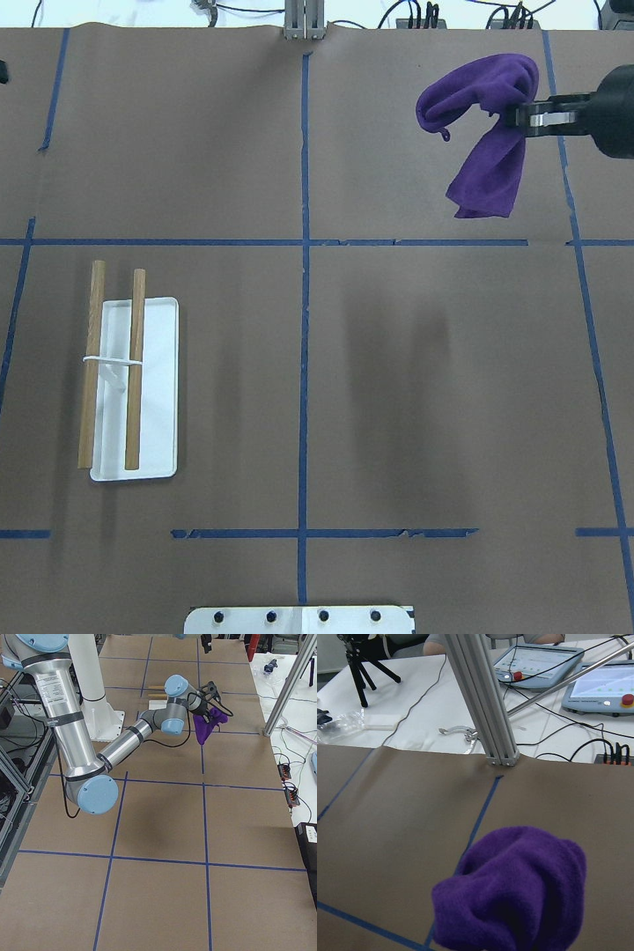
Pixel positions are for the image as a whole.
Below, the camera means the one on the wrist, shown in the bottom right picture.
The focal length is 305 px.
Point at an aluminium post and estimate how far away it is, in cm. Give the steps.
Location: (480, 699)
Edge pixels: (465, 703), (500, 692)
Size in pixels = √((500 - 465)² + (703 - 692)²) = 37 px
Real size ≈ 6.6 cm
Distance from the camera = focal length · real size / size in pixels = 305 · 6.6 / 37 = 54.4 cm
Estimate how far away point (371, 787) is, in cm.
73.6
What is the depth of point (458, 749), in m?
0.904
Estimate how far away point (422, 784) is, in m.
0.691
